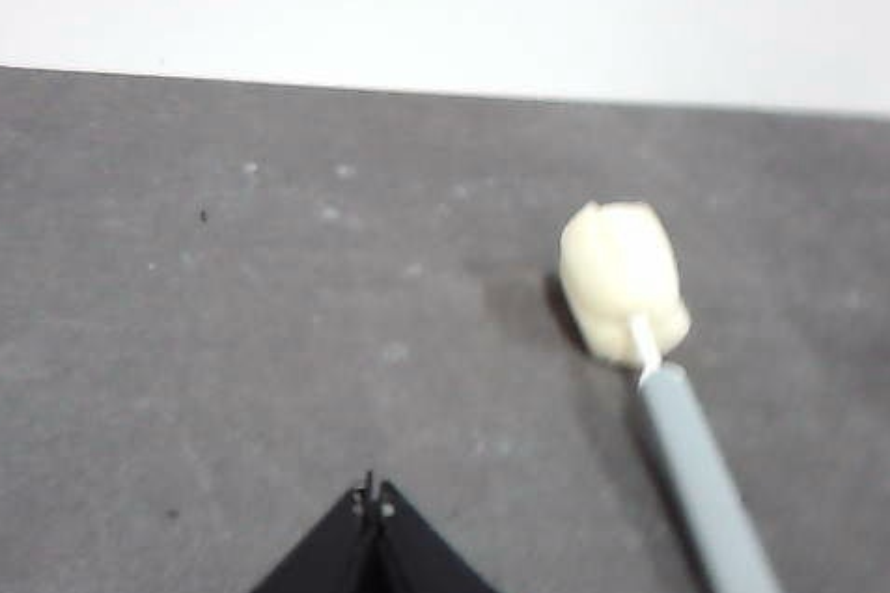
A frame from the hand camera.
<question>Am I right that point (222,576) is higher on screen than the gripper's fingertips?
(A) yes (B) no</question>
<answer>(B) no</answer>
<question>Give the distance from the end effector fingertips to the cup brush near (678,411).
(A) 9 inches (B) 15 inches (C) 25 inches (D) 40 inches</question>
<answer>(A) 9 inches</answer>
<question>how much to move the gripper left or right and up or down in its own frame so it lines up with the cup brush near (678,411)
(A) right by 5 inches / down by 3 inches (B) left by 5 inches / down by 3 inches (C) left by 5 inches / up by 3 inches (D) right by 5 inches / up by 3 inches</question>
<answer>(A) right by 5 inches / down by 3 inches</answer>
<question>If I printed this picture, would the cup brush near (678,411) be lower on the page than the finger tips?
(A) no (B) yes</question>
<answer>(A) no</answer>
